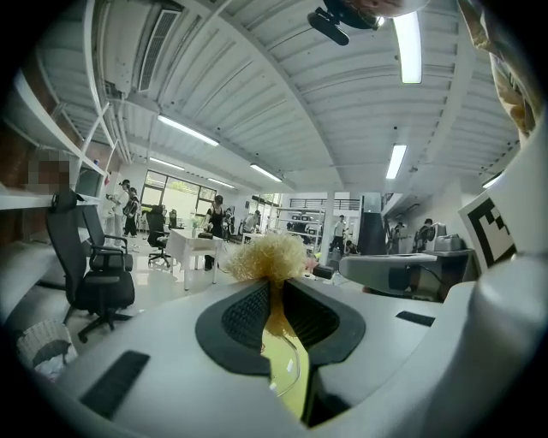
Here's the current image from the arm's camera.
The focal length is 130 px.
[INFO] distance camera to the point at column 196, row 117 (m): 1.91
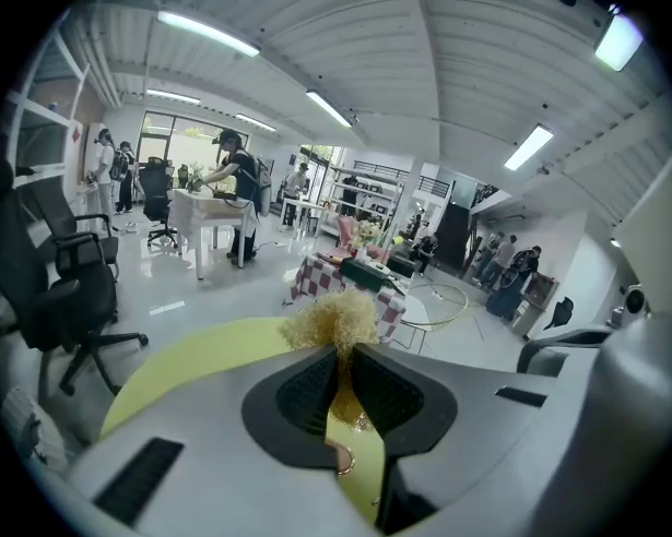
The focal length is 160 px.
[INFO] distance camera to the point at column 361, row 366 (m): 0.10
